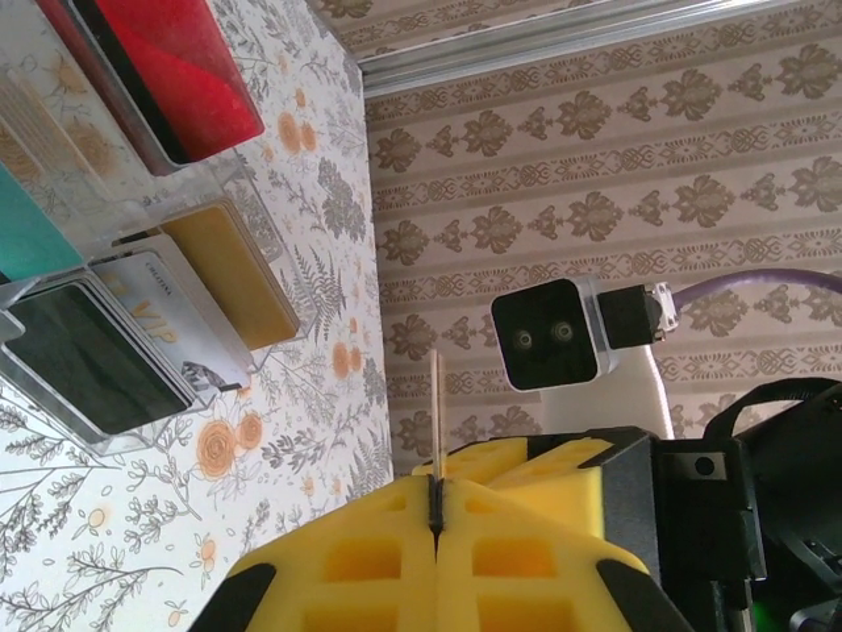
**Along the approach vector, what's the offset from the TCP to the teal card at column 36, row 249?**
The axial distance from the jaws to the teal card at column 36, row 249 is 12.4 centimeters.

**In the wrist camera's image, what's the vertical gap between the teal card at column 36, row 249 and the gripper's pointing direction?**
To line the gripper up with the teal card at column 36, row 249 in its own frame, it must move 0.8 centimeters up.

**Should you shift left or right to be lined up with the teal card at column 36, row 249?**
The side of the gripper that the teal card at column 36, row 249 is on is the left.

